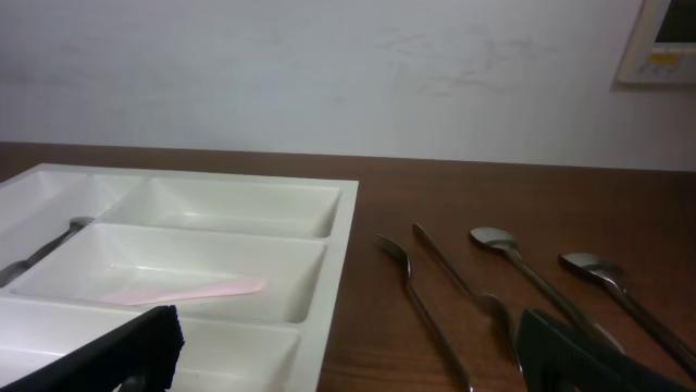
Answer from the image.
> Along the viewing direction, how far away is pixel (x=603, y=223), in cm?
Maybe 44.1 centimeters.
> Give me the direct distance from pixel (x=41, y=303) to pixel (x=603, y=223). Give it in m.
About 0.579 meters apart.
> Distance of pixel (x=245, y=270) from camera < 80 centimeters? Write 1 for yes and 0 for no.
1
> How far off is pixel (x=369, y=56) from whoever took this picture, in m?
It's about 0.534 meters away.
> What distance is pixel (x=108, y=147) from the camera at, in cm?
It's about 65.9 centimeters away.
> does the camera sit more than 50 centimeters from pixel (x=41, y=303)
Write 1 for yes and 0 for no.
0
